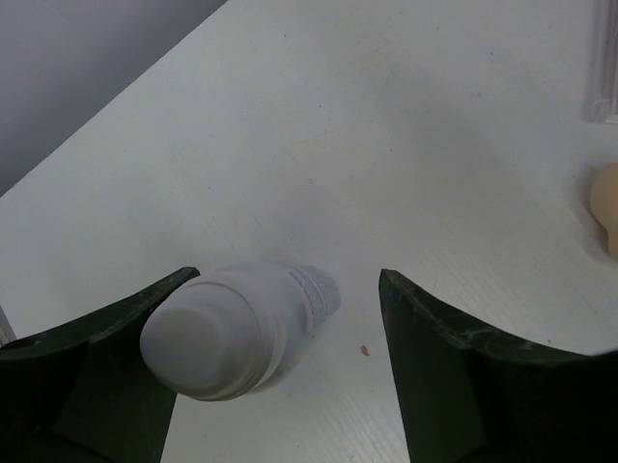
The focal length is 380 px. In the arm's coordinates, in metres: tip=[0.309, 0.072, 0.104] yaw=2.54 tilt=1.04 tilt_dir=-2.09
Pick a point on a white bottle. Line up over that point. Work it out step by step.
White bottle: pixel (230, 330)
Going straight down, the gripper lands at: (288, 277)
Error right in the picture ~ -0.002 m
Error up in the picture ~ -0.015 m
Picture right, in the arm's axes = (cos(yaw), sin(yaw)) = (cos(2.54), sin(2.54)) = (-0.824, 0.566)
Picture up, in the arm's axes = (-sin(yaw), cos(yaw)) = (-0.566, -0.824)
Move = error right * picture right + error up * picture up = -0.002 * (-0.824, 0.566) + (-0.015) * (-0.566, -0.824) = (0.010, 0.011) m
Target = tip + move = (0.309, 0.072) + (0.010, 0.011) = (0.319, 0.083) m
Length of the move = sqrt(0.010**2 + 0.011**2) = 0.015 m
Lined up before moving (within 0.02 m)? 0.015 < 0.02, so yes
